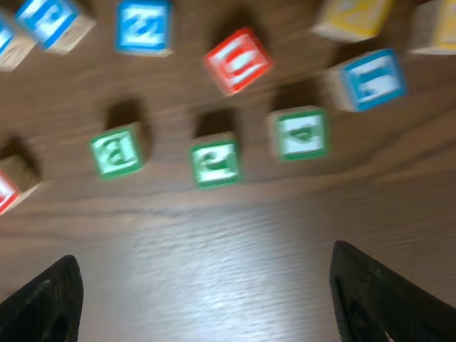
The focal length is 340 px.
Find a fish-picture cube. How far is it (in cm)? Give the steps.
Location: (52, 19)
Edges: (35, 39), (72, 0)
Size in the image = √((72 − 35)² + (39 − 0)²) = 54 px
Real size ≈ 3.4 cm
Distance from the camera = focal length × real size ÷ size in the image = 340 × 3.4 ÷ 54 = 21.4 cm
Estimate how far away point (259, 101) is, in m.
0.242
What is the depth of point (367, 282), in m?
0.075
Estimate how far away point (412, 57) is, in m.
0.229
